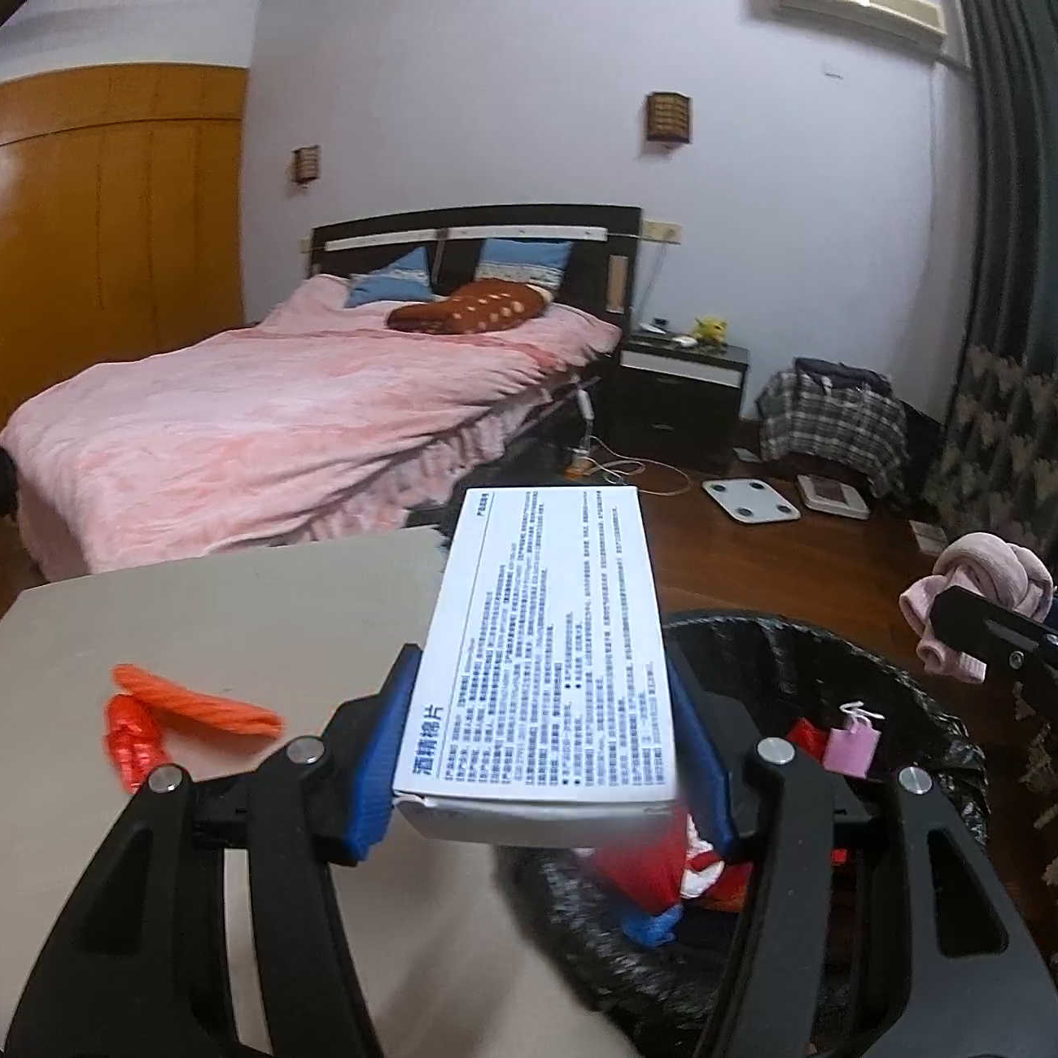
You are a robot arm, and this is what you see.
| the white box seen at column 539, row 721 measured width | 53 millimeters |
